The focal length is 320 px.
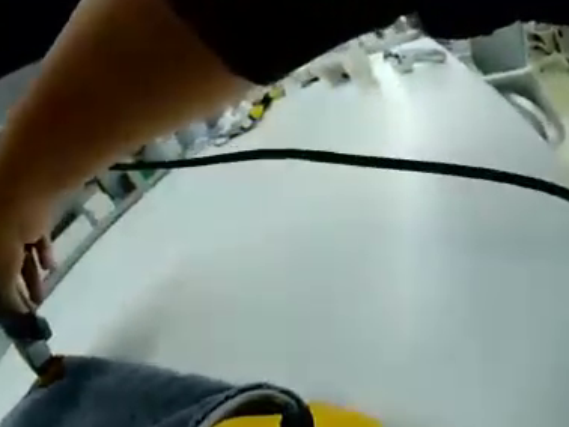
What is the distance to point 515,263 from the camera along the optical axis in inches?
4.87

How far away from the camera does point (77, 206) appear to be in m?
2.475

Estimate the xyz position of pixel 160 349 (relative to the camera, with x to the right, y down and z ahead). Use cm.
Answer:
(-9.8, 10.2, 21.8)

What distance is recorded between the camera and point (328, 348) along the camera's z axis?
0.145m

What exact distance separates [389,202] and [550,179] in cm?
12.1

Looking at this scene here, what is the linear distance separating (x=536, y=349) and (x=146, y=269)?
423 millimetres

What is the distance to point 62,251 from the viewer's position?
1974mm

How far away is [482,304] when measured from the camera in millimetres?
118

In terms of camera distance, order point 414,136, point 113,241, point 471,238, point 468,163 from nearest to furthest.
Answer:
point 471,238, point 468,163, point 414,136, point 113,241

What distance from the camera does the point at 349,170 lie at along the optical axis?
1.039 ft

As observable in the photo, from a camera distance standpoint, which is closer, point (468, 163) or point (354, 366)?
point (354, 366)

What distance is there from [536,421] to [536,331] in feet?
0.127

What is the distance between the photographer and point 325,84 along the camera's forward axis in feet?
3.650

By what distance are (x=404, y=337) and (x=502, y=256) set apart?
2.62 inches

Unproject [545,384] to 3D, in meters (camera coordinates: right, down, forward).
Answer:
(0.093, 0.055, 0.072)

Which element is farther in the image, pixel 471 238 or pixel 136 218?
pixel 136 218

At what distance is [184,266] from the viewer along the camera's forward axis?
1.090 ft

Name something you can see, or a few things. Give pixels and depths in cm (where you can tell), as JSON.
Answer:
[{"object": "black cable", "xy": [405, 166]}, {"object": "white table", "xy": [405, 313], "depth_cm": 13.9}]
